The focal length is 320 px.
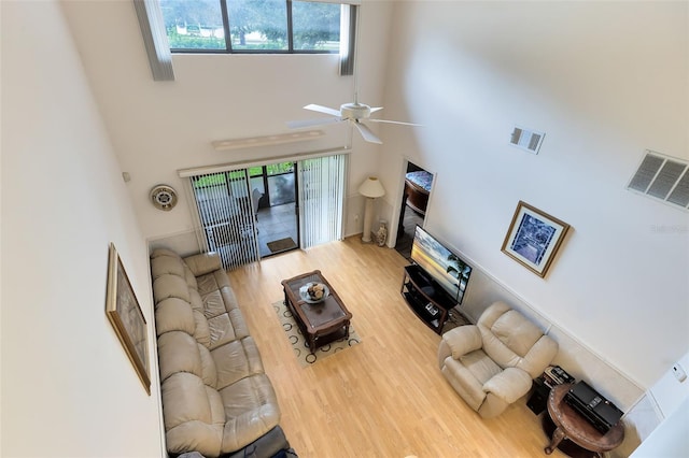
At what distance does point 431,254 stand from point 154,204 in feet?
14.4

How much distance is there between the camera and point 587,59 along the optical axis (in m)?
3.12

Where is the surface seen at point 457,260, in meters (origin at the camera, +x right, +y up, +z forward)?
(1.69, -0.48, 4.87)

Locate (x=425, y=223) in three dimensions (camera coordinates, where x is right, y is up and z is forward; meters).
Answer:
(1.45, 0.11, 5.79)

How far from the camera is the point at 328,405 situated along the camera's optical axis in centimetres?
411

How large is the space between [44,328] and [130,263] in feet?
8.00

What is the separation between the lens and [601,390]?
3.72 metres

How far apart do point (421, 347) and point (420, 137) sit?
3.36 metres

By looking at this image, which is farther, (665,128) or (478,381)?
(478,381)

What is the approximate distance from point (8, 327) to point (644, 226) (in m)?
4.33

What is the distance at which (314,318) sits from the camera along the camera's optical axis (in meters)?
4.66

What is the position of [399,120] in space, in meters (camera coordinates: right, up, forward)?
(0.98, 1.91, 5.72)

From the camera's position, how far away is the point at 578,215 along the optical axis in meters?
3.53

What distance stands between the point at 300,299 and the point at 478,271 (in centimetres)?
273

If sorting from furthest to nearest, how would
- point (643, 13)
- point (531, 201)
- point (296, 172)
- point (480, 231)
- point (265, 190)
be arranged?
point (265, 190) → point (296, 172) → point (480, 231) → point (531, 201) → point (643, 13)

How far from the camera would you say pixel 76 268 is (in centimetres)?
170

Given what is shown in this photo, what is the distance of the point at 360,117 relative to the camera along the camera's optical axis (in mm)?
3131

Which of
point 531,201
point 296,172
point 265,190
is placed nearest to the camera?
point 531,201

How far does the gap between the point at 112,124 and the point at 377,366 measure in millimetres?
4792

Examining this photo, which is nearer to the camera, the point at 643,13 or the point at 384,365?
the point at 643,13

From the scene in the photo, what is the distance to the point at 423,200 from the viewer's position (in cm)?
720

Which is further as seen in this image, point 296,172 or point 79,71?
point 296,172

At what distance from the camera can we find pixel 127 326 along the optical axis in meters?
2.36
